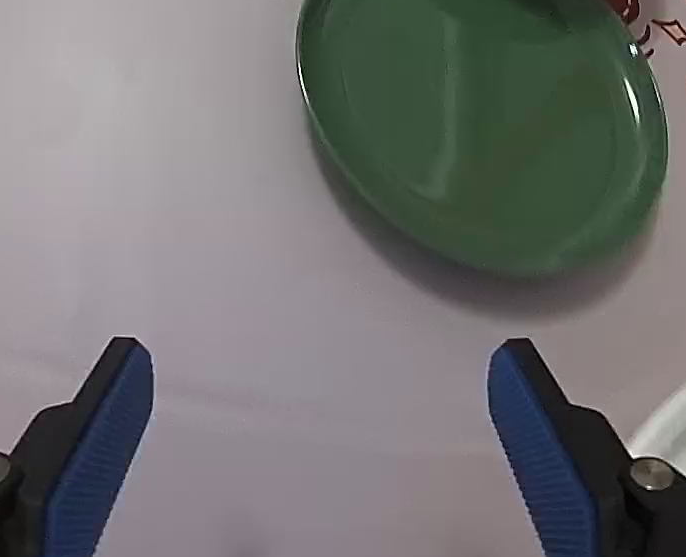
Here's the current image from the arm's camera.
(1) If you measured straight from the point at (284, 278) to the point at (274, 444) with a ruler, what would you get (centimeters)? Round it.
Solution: Roughly 6 cm.
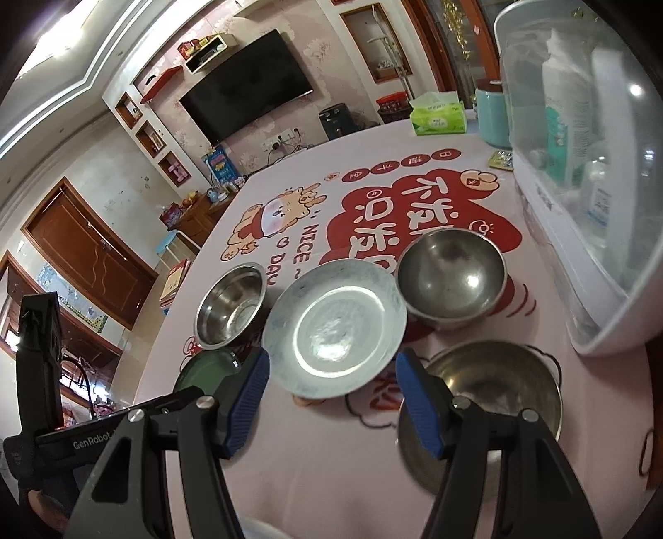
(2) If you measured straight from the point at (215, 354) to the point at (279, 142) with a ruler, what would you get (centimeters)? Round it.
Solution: Roughly 207 cm.
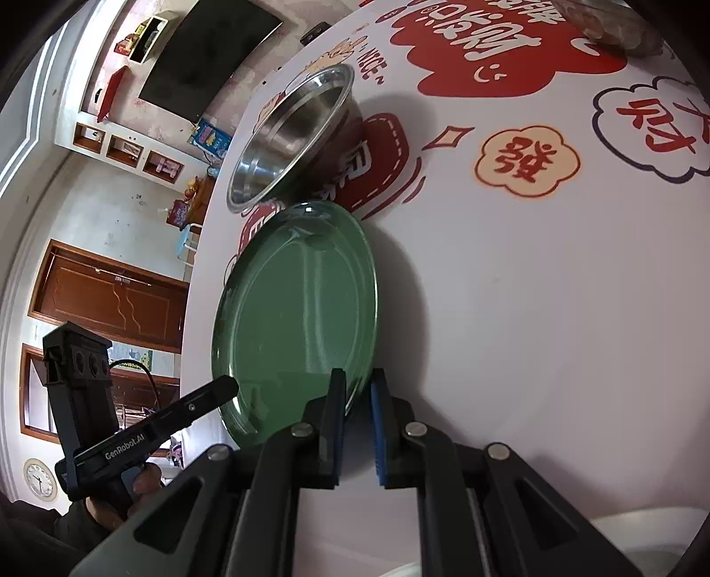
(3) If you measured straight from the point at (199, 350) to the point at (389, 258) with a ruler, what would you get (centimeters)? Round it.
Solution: Roughly 28 cm.
